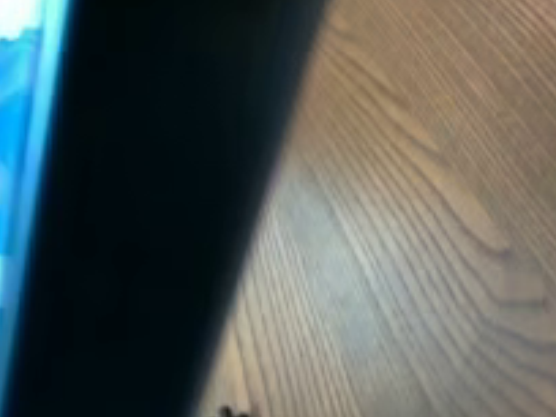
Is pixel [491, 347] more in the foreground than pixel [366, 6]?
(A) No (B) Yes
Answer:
B
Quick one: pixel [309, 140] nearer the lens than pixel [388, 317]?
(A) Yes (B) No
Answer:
B
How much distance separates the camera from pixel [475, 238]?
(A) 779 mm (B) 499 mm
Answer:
B
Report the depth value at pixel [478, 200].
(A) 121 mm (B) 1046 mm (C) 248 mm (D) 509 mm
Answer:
D
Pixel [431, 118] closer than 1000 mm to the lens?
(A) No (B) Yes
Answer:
B
